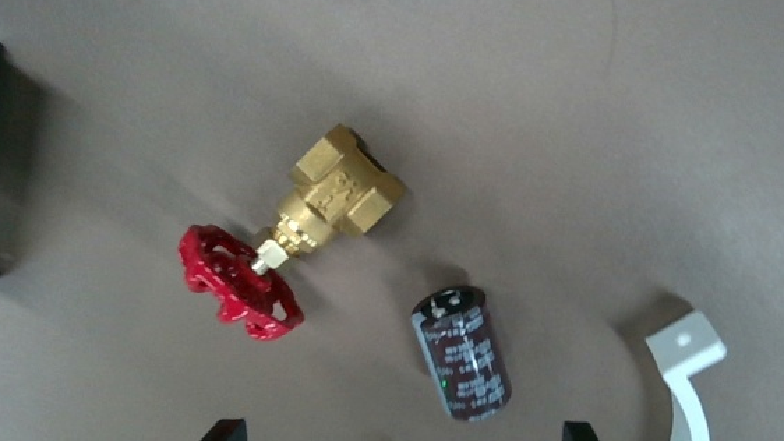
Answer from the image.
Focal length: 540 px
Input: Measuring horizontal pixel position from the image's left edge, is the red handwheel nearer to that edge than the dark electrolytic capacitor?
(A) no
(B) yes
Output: B
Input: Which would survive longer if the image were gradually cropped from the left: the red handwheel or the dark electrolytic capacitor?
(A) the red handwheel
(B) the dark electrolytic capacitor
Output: B
